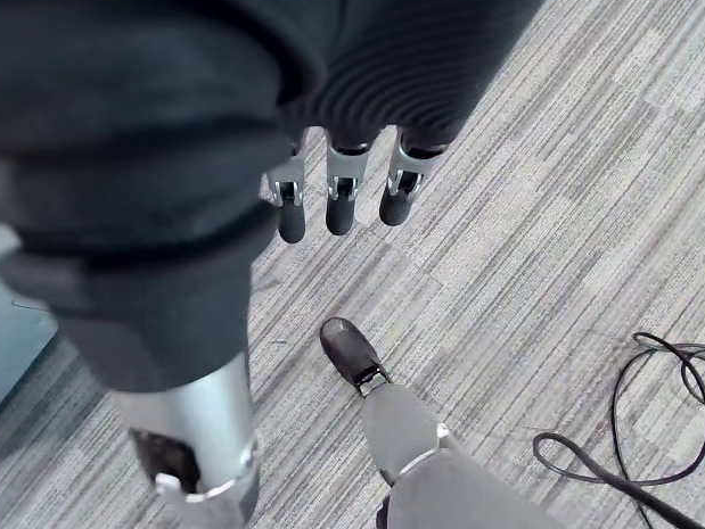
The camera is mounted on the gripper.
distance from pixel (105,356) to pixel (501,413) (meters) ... 0.609
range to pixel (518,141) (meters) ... 0.630
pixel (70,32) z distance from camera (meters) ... 0.032
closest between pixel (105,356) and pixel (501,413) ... pixel (105,356)
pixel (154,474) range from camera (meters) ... 0.069
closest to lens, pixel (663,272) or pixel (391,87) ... pixel (391,87)
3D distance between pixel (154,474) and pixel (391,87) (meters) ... 0.096
